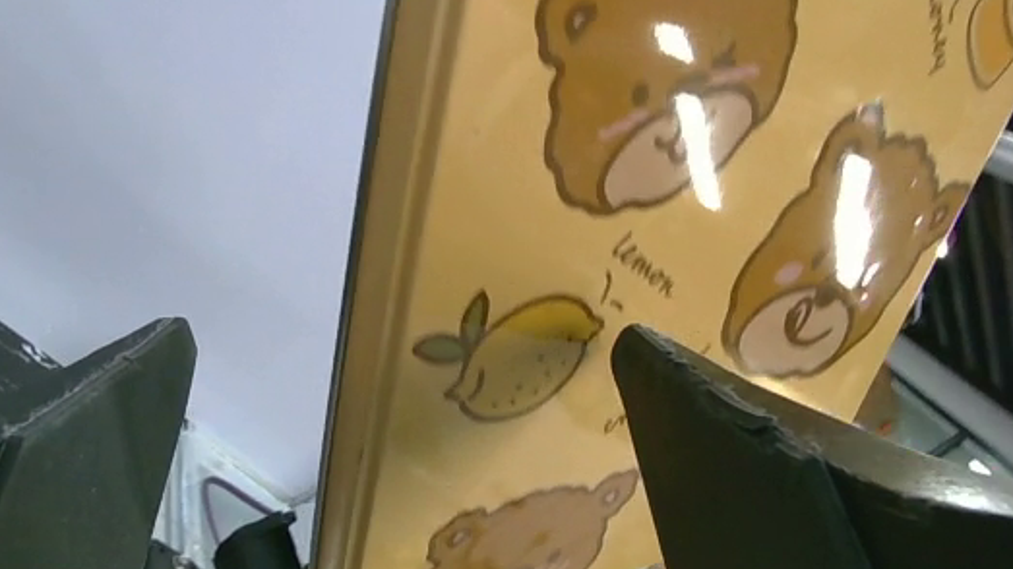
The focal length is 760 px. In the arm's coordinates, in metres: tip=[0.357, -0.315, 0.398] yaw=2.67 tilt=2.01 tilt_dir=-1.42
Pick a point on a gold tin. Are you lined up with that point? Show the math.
Gold tin: pixel (696, 97)
Going straight down, the gripper lands at: (403, 343)
Error right in the picture ≈ -0.005 m, after correcting for the viewing angle (in raw pixels, the point is right of the landing spot)
Error up in the picture ≈ -0.012 m, after correcting for the viewing angle (in raw pixels, the point is above the landing spot)
Picture right, in the arm's axes = (cos(yaw), sin(yaw)) = (cos(2.67), sin(2.67)) = (-0.891, 0.454)
Picture up, in the arm's axes = (-sin(yaw), cos(yaw)) = (-0.454, -0.891)
Move = error right × picture right + error up × picture up = -0.005 × (-0.891, 0.454) + (-0.012) × (-0.454, -0.891) = (0.010, 0.008) m
Goal = tip + move = (0.357, -0.315) + (0.010, 0.008) = (0.367, -0.307) m
Length of the move = √(0.010² + 0.008²) = 0.013 m
Lined up (within 0.02 m)? 0.013 < 0.02, so yes
